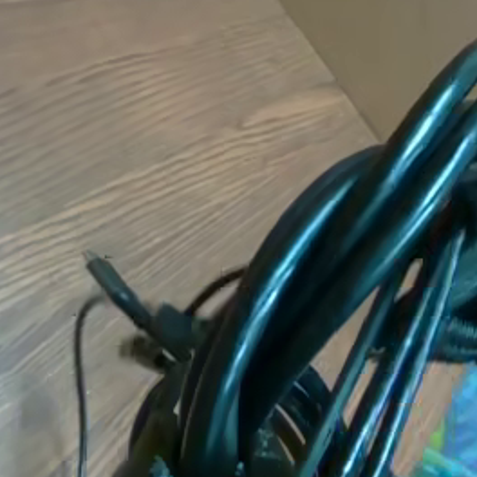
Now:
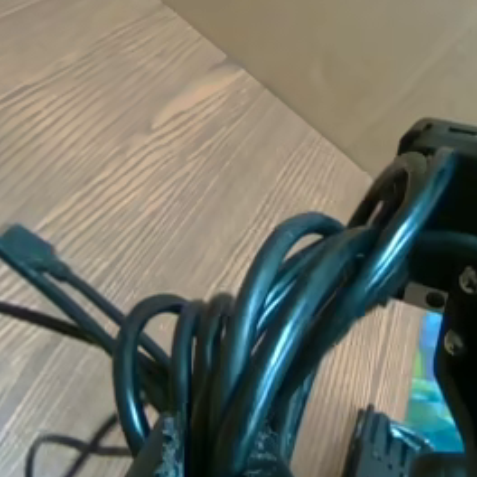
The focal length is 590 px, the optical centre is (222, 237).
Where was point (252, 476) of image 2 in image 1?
on the gripper
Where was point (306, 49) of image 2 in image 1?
[413, 90]
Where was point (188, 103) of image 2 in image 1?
[283, 112]
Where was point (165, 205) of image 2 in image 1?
[233, 200]
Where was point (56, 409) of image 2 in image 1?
[77, 356]
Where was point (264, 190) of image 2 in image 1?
hidden
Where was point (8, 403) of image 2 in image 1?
[35, 336]
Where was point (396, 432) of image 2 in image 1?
out of view
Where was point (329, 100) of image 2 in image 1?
hidden
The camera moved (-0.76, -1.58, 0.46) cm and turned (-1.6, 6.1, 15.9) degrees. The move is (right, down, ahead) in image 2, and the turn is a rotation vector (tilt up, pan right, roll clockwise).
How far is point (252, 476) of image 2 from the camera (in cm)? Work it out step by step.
Same point in image 1: it moves with the camera, so can't triangulate
Depth by eye ≈ 7.3 cm
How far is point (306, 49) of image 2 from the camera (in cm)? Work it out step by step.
Same point in image 1: (413, 90)
Lens distortion: small
Without the rotation = (413, 90) rotated by (1.6, -6.1, -15.9) degrees = (299, 39)
Disparity in y = 39 − 49 = -10 px
Pixels from centre = 39 − 237 = -198 px
Depth = (focal length × move down − pixels from centre × move ahead) / disparity = (590 × (-1.58) − (-198) × 0.46) / (-10) = (-932.2 − (-91.08)) / (-10) = -841.12 / (-10) = 84.1 cm
